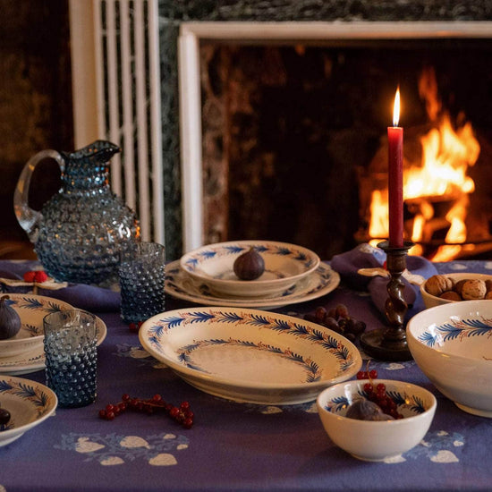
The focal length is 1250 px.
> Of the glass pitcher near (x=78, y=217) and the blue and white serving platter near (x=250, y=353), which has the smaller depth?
The blue and white serving platter.
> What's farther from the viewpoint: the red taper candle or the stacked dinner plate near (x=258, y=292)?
The stacked dinner plate.
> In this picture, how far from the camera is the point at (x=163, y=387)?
1.72 metres.
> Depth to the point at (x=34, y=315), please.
1.93 metres.
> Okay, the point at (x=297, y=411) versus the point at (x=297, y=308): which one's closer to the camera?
The point at (x=297, y=411).
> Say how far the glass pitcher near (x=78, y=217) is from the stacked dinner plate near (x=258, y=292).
0.34 metres.
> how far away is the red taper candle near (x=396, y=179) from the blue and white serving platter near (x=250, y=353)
0.33 metres.
